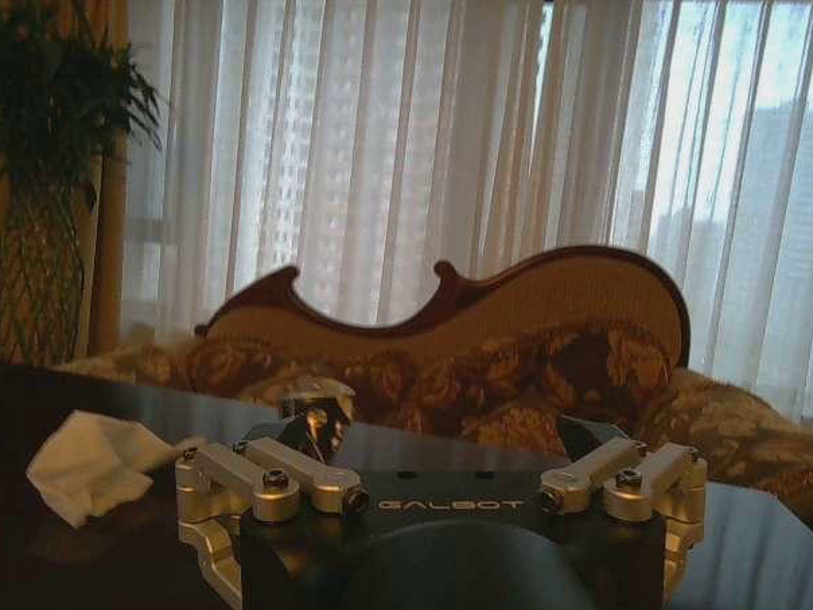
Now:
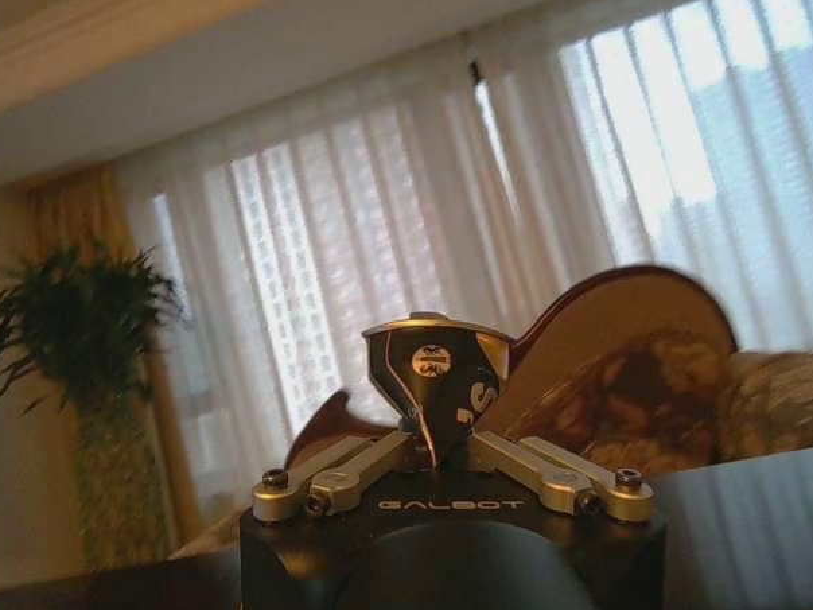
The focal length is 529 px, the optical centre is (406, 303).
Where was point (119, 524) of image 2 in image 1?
[26, 317]
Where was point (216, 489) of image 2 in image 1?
[139, 319]
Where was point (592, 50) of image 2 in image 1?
[678, 13]
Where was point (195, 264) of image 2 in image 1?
[187, 84]
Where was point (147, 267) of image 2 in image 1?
[132, 64]
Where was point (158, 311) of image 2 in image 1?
[130, 117]
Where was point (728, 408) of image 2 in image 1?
[653, 416]
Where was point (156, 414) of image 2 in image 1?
[100, 223]
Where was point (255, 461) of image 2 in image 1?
[187, 306]
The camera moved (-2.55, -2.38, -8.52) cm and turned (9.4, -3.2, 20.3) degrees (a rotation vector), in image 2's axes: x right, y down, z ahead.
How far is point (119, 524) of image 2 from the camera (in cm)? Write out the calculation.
Same point in image 1: (26, 317)
Lens distortion: small
Corrected for the turn = (26, 317) rotated by (-9.4, 3.2, -20.3) degrees = (99, 528)
Disparity in x = 99 − 119 = -20 px
Pixels from centre = 99 − 406 = -307 px
Depth = (focal length × move right − pixels from centre × move ahead) / disparity = (529 × (-2.55) − (-307) × (-8.52)) / (-20) = (-1348.95 − 2615.64) / (-20) = -3964.59 / (-20) = 198.2 cm
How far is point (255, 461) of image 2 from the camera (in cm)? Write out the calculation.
Same point in image 1: (187, 306)
Lens distortion: small
Corrected for the turn = (187, 306) rotated by (-9.4, 3.2, -20.3) degrees = (245, 463)
Disparity in x = 245 − 255 = -10 px
Pixels from centre = 245 − 406 = -161 px
Depth = (focal length × move right − pixels from centre × move ahead) / disparity = (529 × (-2.55) − (-161) × (-8.52)) / (-10) = (-1348.95 − 1371.72) / (-10) = -2720.67 / (-10) = 272.1 cm
